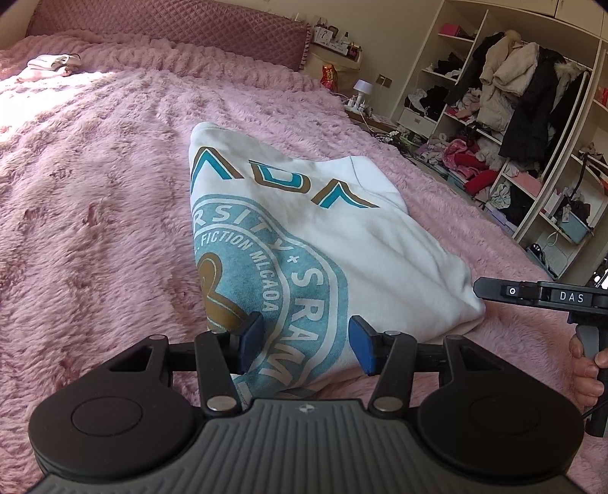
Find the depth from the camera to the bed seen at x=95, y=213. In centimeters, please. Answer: 20.1cm
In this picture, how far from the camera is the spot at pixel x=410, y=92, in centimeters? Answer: 239.3cm
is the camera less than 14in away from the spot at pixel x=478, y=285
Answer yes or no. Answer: yes
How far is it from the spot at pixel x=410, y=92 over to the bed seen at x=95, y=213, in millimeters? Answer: 2971mm
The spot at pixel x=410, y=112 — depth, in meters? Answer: 2.435m
